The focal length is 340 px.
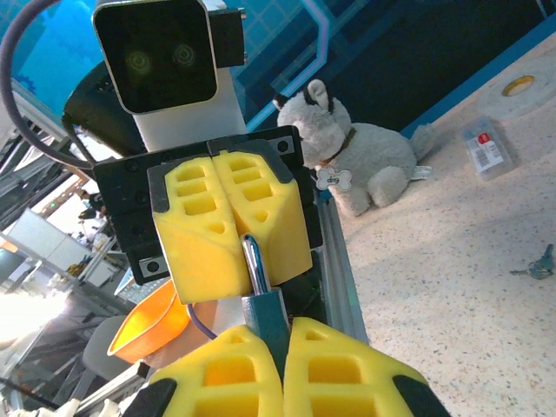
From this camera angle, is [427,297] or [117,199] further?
[427,297]

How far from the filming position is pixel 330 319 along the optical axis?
1.523 feet

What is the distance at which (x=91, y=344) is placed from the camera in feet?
3.681

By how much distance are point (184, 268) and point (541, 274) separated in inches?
13.17

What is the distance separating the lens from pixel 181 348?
0.717 m

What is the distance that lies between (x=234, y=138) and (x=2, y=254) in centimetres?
377.4

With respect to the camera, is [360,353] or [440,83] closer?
[360,353]

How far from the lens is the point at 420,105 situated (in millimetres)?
676

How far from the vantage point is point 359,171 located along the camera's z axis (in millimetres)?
519

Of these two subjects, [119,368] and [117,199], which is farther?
[119,368]

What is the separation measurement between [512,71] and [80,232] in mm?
4682

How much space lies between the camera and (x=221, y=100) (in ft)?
0.530

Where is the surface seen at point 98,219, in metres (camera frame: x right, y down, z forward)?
(-2.266, 0.092, 4.242)

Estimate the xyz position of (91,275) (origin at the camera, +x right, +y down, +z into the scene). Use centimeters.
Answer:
(-193.6, 65.9, 348.3)

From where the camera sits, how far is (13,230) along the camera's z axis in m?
4.042

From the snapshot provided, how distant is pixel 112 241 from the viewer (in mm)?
3712

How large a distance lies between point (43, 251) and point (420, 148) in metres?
4.566
